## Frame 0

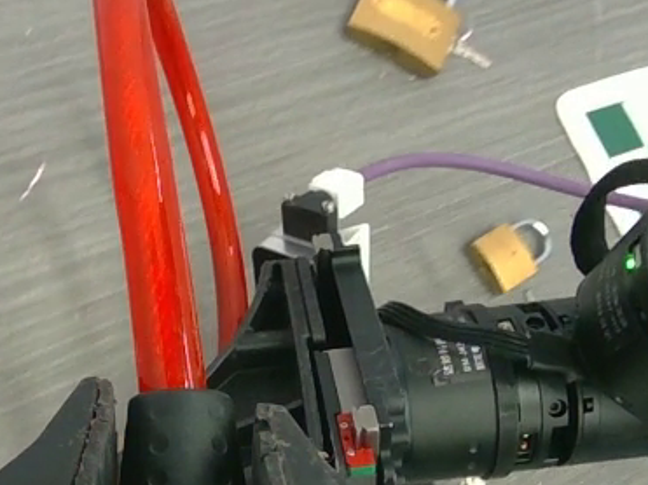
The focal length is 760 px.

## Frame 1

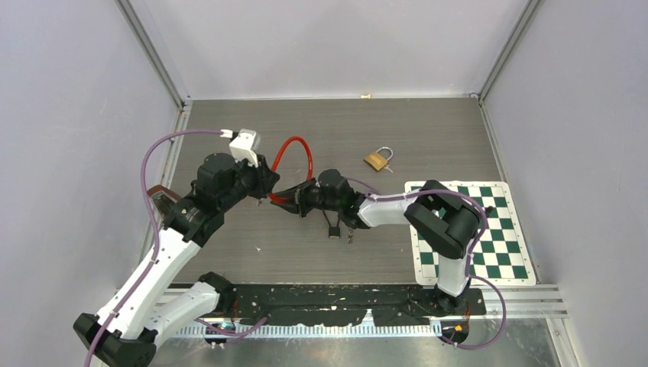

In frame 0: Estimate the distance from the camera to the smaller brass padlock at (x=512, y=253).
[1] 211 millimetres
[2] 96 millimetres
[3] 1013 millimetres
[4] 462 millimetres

[4] 462 millimetres

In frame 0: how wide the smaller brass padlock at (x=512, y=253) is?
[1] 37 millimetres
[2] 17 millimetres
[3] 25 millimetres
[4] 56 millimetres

[1] 37 millimetres

